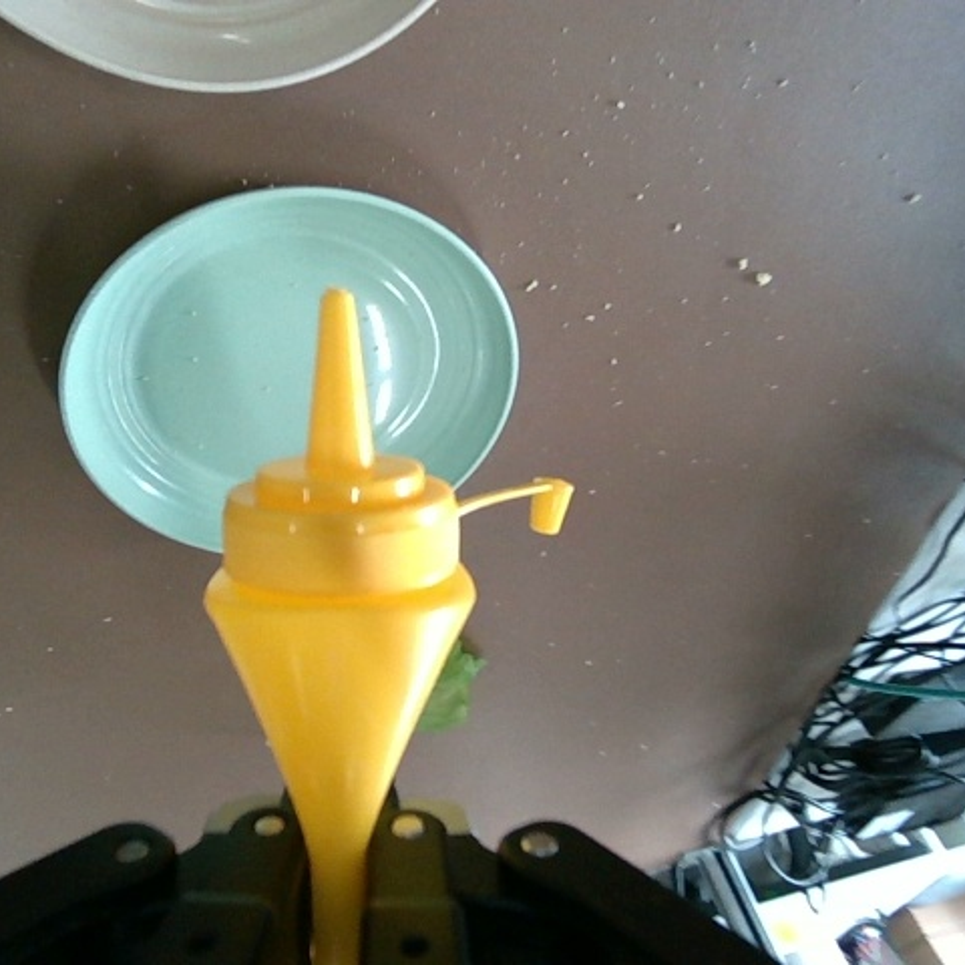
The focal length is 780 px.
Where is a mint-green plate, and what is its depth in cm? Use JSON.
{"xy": [187, 362], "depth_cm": 33.9}
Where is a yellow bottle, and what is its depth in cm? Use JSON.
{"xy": [340, 594], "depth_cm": 11.2}
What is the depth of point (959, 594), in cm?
69.0
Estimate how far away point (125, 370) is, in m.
0.329
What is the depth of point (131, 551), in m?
0.420
